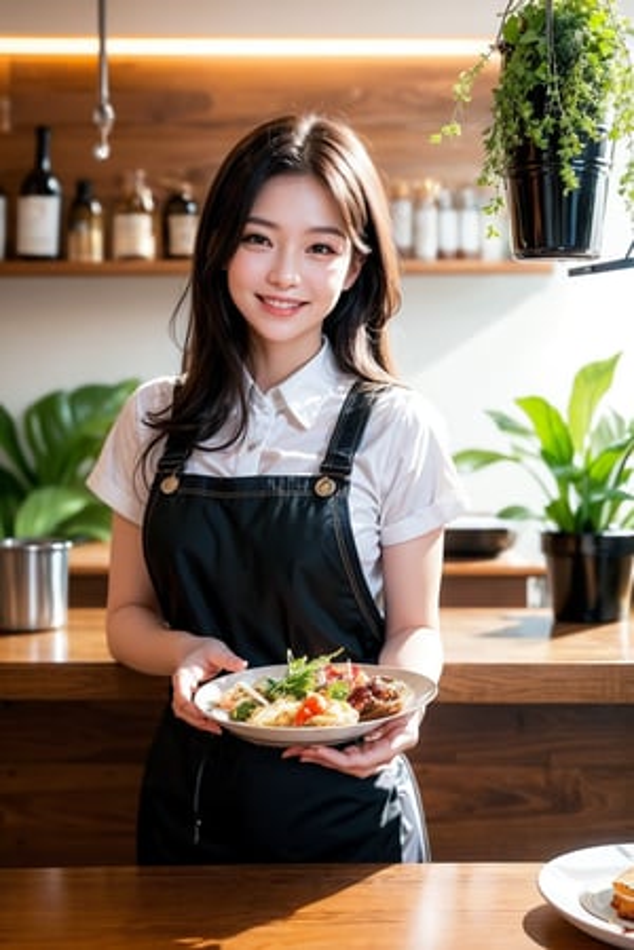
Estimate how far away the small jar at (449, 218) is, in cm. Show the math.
Endpoints: (447, 188), (446, 258)
Real span: about 21.9 cm
Span in pixels = sqrt((447 - 446)^2 + (258 - 188)^2) = 70 px
Focal length: about 1470 px
Depth = focal length * real span / span in pixels = 1470 * 21.9 / 70 = 459.9 cm
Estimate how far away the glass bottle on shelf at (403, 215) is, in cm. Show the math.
Endpoints: (402, 181), (401, 257)
Real span: about 24.0 cm
Span in pixels = sqrt((402 - 401)^2 + (257 - 181)^2) = 76 px
Depth = focal length * real span / span in pixels = 1470 * 24.0 / 76 = 464.2 cm
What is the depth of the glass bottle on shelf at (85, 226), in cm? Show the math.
Endpoints: (85, 178), (85, 263)
Real span: about 26.9 cm
Span in pixels = 263 - 178 = 85 px
Depth = focal length * real span / span in pixels = 1470 * 26.9 / 85 = 465.2 cm
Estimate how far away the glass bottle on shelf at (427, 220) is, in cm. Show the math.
Endpoints: (427, 179), (427, 262)
Real span: about 26.0 cm
Span in pixels = 262 - 179 = 83 px
Depth = focal length * real span / span in pixels = 1470 * 26.0 / 83 = 460.5 cm
